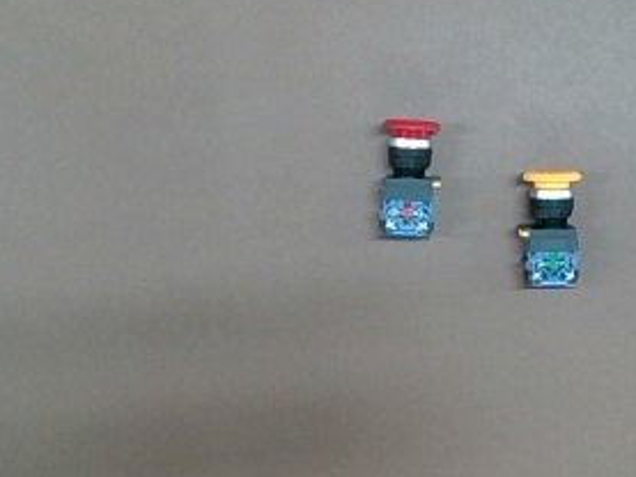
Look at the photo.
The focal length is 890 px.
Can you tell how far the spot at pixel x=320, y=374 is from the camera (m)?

0.629 metres

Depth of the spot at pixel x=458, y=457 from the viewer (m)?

0.622 metres

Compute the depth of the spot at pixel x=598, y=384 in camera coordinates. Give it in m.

0.605 metres

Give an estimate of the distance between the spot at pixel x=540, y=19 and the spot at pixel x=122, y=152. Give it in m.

0.298 metres

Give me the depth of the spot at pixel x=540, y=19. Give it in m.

0.587 metres

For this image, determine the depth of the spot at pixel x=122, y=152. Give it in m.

0.632 metres

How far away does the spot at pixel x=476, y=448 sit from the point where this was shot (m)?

0.620 metres

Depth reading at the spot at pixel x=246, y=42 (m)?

0.614 metres

